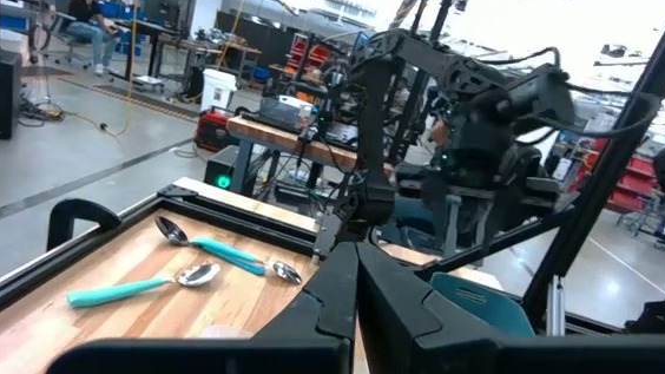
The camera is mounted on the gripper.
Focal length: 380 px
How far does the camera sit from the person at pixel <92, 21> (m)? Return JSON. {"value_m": 4.66}
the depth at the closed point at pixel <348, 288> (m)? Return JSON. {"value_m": 0.08}
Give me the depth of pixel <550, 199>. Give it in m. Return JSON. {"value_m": 0.44}
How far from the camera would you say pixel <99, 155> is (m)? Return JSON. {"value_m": 3.05}
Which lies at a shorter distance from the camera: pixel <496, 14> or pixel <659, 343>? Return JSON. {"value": "pixel <659, 343>"}
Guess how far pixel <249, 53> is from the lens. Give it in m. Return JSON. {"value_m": 5.01}
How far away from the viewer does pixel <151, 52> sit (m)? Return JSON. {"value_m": 5.01}
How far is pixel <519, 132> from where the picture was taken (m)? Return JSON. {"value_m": 0.45}
